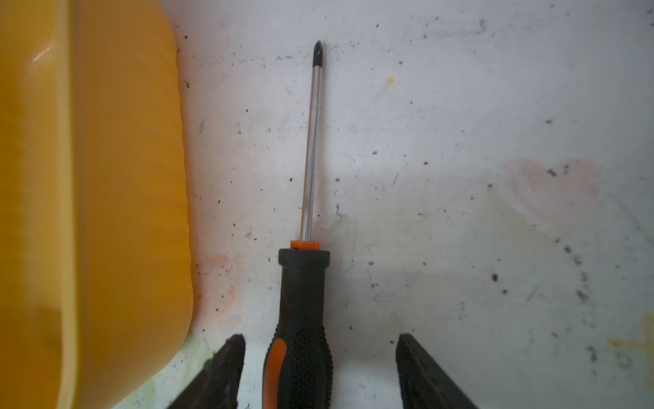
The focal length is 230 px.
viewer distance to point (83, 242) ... 7.6 cm.
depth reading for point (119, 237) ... 8.8 cm.
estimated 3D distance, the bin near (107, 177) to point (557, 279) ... 18.9 cm.
